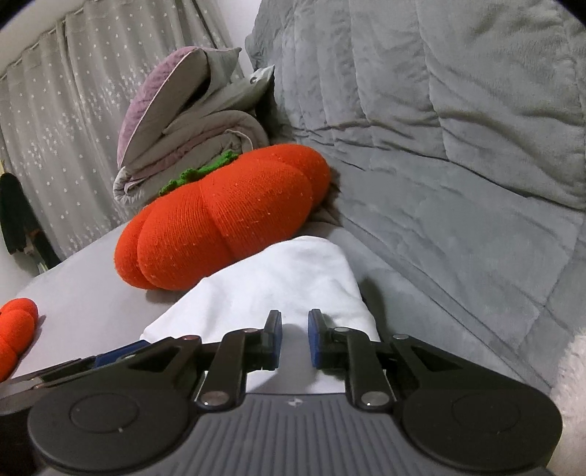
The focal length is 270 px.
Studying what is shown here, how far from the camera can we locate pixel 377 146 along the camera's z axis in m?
0.328

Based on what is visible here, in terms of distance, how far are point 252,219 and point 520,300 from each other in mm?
260

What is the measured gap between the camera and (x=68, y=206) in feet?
6.178

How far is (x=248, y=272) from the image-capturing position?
0.627 feet

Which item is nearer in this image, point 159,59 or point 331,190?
point 331,190

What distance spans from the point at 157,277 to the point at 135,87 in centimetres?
230.9

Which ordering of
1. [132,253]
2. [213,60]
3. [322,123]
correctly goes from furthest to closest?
[213,60] → [322,123] → [132,253]

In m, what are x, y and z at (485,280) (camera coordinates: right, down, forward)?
(0.127, 0.018, 0.147)

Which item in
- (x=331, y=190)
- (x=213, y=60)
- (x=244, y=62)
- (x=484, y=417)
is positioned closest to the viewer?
(x=484, y=417)

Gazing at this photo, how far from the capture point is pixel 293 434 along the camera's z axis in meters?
0.045

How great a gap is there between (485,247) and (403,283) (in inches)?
3.12

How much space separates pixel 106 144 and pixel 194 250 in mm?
2321

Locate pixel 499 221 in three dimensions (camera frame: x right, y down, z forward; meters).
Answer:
(0.145, -0.023, 0.151)

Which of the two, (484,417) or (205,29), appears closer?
(484,417)

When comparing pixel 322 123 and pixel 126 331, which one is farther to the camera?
pixel 322 123

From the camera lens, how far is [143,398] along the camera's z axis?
0.163 ft

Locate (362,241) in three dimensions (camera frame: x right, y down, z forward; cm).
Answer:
(7.4, -1.3, 28.4)

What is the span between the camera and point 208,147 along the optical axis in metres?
0.739

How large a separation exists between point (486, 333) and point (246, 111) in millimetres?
895

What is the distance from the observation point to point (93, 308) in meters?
0.462

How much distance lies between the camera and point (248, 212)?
29.2 centimetres

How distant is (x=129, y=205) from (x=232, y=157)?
1.805 ft

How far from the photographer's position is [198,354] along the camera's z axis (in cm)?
8.1
